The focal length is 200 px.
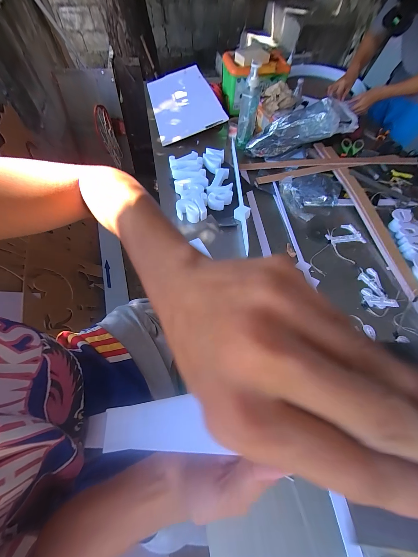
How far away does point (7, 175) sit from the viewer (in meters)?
0.195

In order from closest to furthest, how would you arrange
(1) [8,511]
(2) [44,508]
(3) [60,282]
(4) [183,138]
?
(1) [8,511]
(2) [44,508]
(4) [183,138]
(3) [60,282]

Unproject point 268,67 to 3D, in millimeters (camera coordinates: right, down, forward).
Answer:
(276, -971, 928)

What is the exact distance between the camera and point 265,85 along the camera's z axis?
960 mm

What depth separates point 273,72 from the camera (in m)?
0.955

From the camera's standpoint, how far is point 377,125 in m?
1.263

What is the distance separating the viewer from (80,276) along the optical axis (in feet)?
4.111

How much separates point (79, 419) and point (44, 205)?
32.2 centimetres

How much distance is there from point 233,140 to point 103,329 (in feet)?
3.273

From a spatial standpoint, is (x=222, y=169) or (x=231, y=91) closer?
(x=222, y=169)

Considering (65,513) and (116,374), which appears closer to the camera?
(65,513)

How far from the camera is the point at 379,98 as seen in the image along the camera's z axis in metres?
1.011

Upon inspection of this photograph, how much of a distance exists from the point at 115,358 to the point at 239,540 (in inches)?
19.92

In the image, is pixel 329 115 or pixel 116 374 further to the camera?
pixel 329 115

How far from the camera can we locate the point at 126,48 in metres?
1.732

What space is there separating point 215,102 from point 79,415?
4.814 ft

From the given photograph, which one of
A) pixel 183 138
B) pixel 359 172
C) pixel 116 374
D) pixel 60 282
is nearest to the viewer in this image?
pixel 116 374

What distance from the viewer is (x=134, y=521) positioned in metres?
0.181

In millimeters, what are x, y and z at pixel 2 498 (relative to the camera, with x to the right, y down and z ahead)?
(-202, 215, 197)

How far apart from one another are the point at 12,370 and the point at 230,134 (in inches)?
46.25

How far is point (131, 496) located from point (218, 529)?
18.52 inches

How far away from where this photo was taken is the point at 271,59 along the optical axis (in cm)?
92.9

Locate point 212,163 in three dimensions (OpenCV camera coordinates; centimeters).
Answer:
(1.4, -49.1, 86.3)
